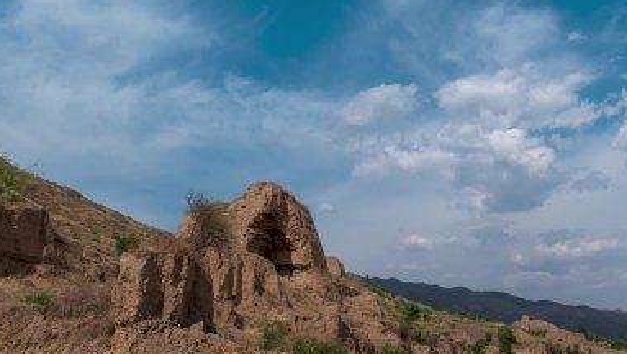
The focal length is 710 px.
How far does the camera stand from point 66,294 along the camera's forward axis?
2263cm

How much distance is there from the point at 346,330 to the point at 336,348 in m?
3.10

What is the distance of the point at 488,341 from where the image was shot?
77.0 m

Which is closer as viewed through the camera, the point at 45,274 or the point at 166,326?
the point at 166,326

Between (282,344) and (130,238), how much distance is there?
59.6ft

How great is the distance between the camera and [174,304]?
75.3ft

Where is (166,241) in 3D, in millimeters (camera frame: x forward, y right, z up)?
(27676, -5615, -2502)

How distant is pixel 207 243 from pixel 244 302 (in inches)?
169

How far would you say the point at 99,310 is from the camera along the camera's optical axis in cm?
2235

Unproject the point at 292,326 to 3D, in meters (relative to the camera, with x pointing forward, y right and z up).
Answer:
(31.93, -0.93, -6.76)

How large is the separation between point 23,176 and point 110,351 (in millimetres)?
36055

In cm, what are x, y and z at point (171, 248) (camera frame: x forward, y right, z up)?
(2720, -534, -271)

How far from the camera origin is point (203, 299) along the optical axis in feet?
83.5

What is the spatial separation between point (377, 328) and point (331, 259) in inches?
848

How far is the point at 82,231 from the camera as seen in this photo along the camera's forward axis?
156 ft

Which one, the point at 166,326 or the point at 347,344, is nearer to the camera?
the point at 166,326

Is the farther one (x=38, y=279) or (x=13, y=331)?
(x=38, y=279)

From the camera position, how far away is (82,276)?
31.3 meters

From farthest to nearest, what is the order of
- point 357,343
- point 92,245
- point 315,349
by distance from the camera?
1. point 92,245
2. point 357,343
3. point 315,349

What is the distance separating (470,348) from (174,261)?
47795 millimetres

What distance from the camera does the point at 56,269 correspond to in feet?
102

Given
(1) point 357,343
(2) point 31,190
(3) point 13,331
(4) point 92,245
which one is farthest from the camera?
(2) point 31,190

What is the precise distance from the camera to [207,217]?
37.3 m
